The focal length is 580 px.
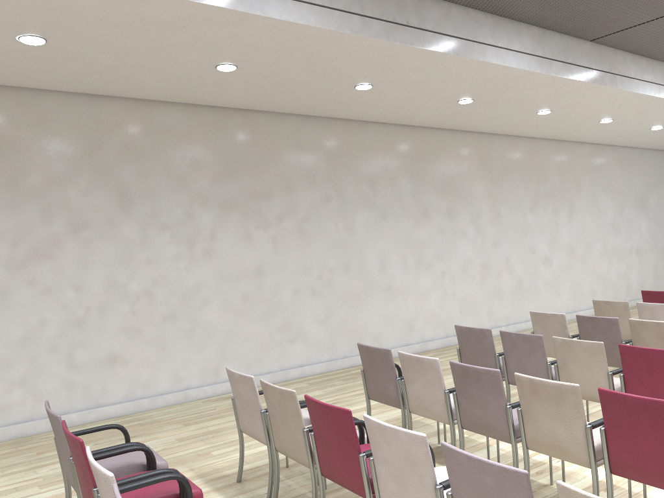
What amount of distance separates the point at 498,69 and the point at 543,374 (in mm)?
3173

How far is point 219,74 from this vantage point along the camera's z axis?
5.71 meters

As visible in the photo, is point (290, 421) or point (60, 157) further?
point (60, 157)

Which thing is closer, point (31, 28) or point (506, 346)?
point (31, 28)

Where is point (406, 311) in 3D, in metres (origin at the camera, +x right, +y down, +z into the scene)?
(1.13, 0.95, 8.79)

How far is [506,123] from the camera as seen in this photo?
9123 millimetres

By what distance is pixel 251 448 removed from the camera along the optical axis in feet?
16.6

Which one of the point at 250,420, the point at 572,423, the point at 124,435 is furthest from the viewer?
the point at 250,420

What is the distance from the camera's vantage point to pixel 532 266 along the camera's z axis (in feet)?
34.8

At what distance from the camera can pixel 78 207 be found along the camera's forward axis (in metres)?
6.12

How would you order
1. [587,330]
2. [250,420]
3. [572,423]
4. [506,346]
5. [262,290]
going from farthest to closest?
1. [262,290]
2. [587,330]
3. [506,346]
4. [250,420]
5. [572,423]

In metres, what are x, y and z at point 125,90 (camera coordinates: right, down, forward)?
(-2.19, -1.69, 6.10)

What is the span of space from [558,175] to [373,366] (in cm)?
785

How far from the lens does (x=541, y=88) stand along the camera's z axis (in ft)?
22.9

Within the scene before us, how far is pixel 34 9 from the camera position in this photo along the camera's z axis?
3988 mm

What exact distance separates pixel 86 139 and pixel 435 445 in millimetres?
4711

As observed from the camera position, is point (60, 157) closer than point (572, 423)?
No

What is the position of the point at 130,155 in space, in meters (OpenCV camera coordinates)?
(-2.26, -1.05, 6.45)

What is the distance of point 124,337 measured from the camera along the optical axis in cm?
637

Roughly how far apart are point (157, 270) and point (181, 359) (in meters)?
1.08

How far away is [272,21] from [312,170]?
3.50m

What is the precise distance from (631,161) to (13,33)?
486 inches

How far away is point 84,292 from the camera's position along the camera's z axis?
6.14 m
